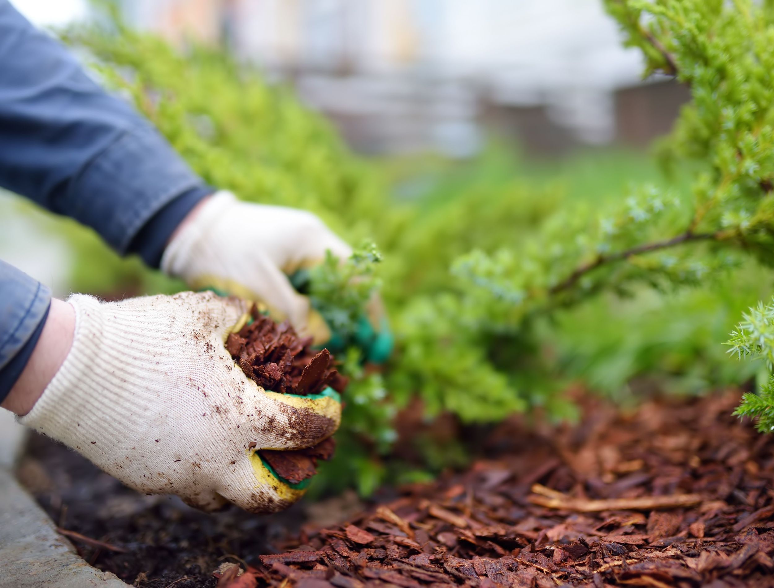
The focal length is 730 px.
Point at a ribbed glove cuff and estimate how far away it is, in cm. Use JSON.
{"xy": [93, 381], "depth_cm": 42.3}
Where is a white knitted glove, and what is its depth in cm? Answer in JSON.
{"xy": [175, 403], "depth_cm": 43.0}
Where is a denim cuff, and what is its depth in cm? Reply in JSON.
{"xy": [132, 185], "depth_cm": 55.3}
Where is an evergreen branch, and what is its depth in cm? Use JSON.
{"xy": [631, 253], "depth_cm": 55.3}
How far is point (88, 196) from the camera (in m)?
0.56
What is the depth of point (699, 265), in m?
0.53
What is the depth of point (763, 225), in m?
0.49
